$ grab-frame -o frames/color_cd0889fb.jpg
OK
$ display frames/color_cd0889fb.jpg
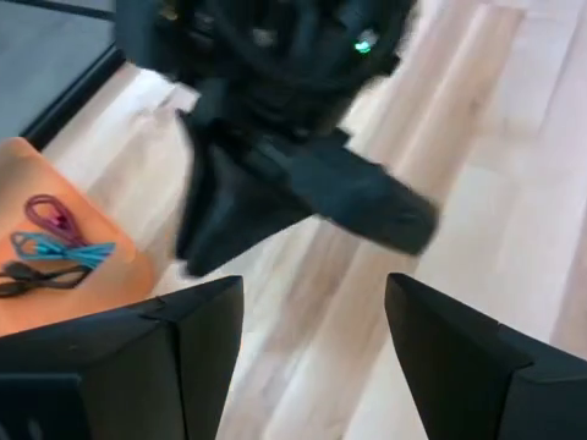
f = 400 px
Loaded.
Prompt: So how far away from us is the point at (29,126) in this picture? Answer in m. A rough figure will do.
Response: 0.43

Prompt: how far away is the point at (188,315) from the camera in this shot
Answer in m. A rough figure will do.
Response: 0.07

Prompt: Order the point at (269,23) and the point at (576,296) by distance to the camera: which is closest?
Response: point at (269,23)

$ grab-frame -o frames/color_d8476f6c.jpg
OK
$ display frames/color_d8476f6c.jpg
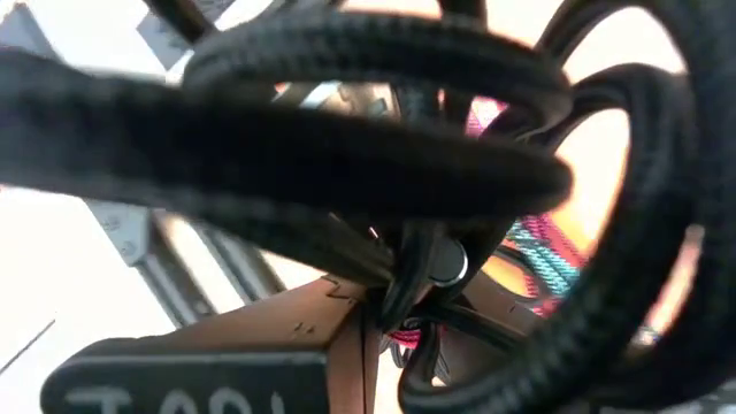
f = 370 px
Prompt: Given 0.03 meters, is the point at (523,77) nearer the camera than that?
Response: No

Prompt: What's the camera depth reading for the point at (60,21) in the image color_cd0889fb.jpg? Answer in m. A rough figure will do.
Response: 2.32

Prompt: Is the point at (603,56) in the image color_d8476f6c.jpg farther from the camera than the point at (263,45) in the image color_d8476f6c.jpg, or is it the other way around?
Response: point at (603,56) in the image color_d8476f6c.jpg

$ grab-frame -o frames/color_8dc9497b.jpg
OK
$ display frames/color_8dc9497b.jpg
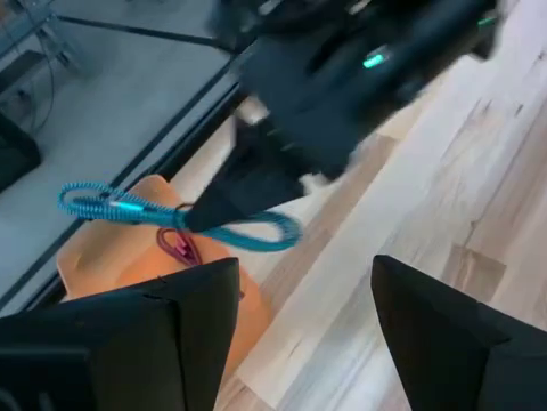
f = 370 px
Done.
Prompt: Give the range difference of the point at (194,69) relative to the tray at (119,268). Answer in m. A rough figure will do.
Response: 1.95

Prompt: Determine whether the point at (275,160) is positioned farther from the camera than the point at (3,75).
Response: No

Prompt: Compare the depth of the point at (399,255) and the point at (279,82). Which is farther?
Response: point at (399,255)

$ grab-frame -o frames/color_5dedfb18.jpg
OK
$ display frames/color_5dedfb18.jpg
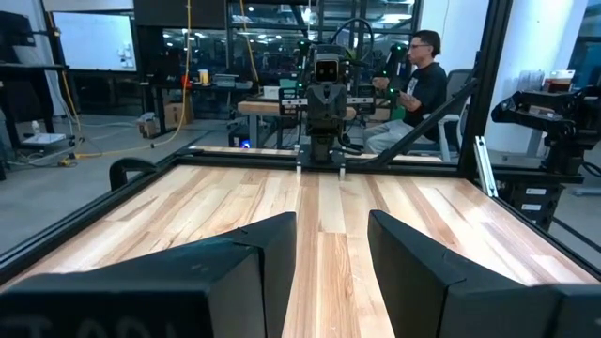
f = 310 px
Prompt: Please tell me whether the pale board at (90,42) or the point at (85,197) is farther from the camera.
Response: pale board at (90,42)

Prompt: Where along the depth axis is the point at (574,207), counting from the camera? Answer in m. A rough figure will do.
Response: 2.81

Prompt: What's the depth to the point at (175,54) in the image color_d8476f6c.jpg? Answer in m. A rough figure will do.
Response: 0.24

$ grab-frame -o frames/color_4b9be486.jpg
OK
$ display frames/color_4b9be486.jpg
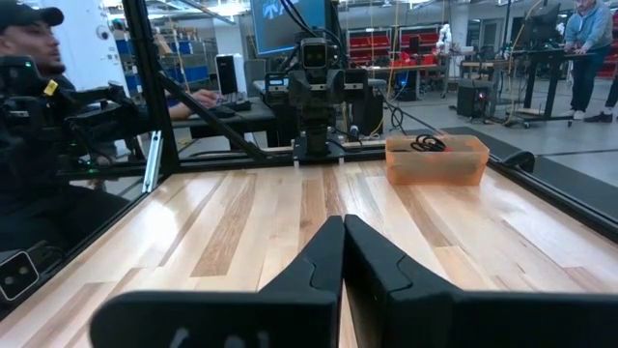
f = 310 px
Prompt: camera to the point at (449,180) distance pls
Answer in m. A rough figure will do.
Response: 0.60

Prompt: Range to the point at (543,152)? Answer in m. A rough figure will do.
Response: 3.08

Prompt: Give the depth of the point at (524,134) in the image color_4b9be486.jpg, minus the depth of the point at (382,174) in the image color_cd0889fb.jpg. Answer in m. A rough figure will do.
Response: 3.51

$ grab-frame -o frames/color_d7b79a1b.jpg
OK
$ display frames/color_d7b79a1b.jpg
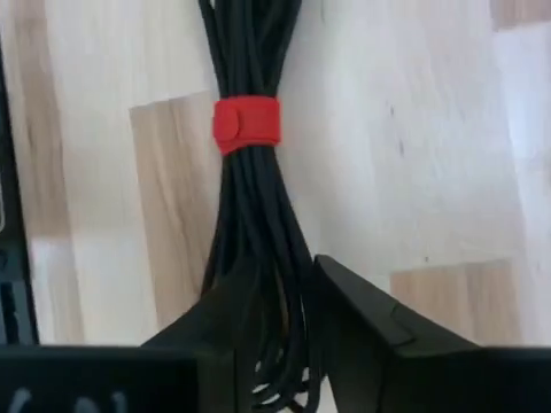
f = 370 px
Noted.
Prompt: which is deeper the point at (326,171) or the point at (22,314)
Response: point at (22,314)

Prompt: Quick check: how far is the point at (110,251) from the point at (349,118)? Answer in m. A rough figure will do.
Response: 0.11

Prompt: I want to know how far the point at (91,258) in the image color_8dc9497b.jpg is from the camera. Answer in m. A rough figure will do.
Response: 0.38

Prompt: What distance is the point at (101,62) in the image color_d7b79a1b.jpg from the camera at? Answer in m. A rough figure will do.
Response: 0.15

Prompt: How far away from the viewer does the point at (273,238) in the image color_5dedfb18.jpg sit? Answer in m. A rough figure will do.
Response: 0.08

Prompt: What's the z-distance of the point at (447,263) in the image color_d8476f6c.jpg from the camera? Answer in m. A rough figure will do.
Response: 0.08

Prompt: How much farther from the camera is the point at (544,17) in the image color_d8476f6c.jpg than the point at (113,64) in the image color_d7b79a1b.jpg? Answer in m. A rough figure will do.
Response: 0.04

